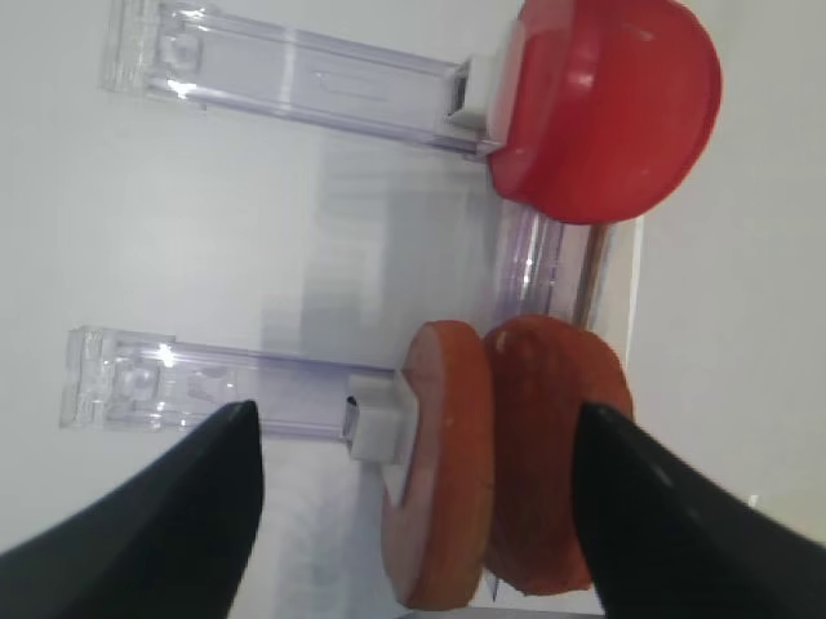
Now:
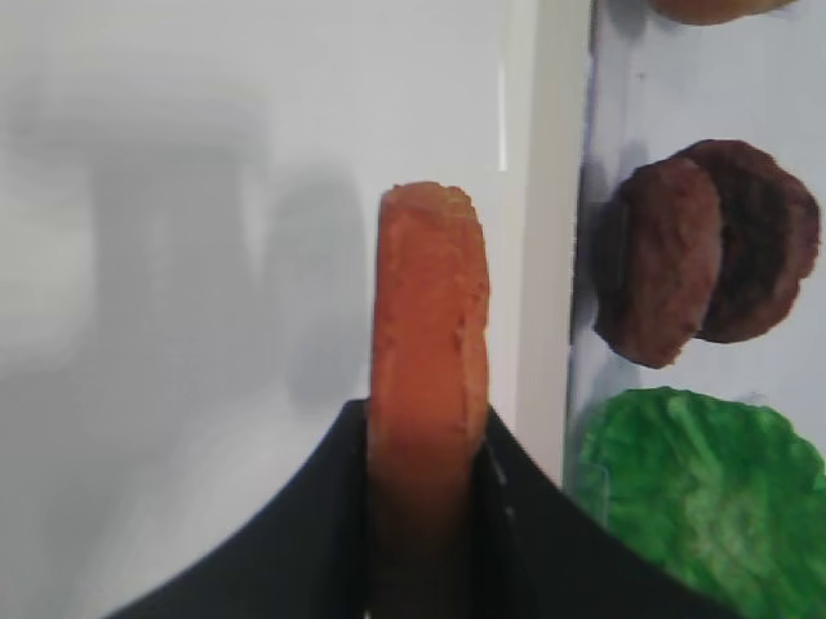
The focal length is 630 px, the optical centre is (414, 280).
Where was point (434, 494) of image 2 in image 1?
moved
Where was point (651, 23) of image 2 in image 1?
out of view
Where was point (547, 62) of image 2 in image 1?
out of view
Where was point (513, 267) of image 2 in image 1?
out of view
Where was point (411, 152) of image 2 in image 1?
out of view
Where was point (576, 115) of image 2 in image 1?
out of view
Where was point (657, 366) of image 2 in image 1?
out of view
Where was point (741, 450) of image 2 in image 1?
out of view
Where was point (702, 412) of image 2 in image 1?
out of view
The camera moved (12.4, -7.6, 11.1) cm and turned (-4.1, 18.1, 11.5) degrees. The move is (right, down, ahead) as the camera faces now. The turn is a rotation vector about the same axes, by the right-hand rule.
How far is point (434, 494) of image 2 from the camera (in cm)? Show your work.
In image 1: it moved, so can't triangulate
Estimated depth ≈ 9.0 cm
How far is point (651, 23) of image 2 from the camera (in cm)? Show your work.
In image 1: out of view, so can't triangulate
Estimated depth ≈ 34.4 cm
